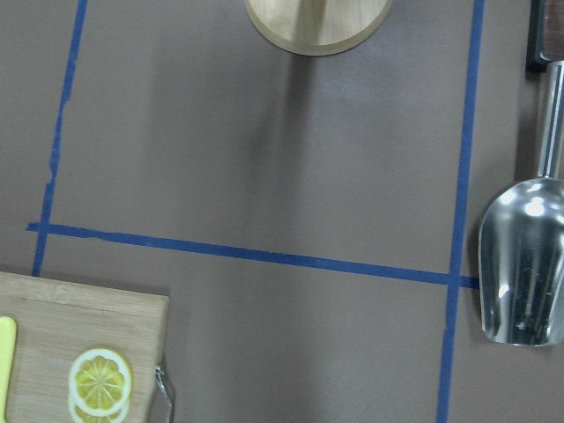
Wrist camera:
the depth at the spot at pixel (x=76, y=134) (cm)? 41.5 cm
Not the pixel distance, the real one: how far is the spot at pixel (x=7, y=384) from the spot at pixel (x=479, y=315) (cm)? 44.0 cm
What's the depth of the spot at pixel (x=479, y=315) in this frame (cm)? 36.6 cm
Guess how far the spot at pixel (x=36, y=270) is from the lens. Report lengths in cm. 40.7 cm
What distance separates the spot at pixel (x=205, y=144) from the camera (cm)? 40.2 cm
How far does the camera sit from the spot at pixel (x=7, y=384) (cm)? 37.8 cm
Check whether the distance from the camera to the spot at pixel (x=486, y=75) is below 70 cm. Yes or no? yes
How much distance separates the camera from the spot at pixel (x=138, y=36) (cm)? 41.8 cm
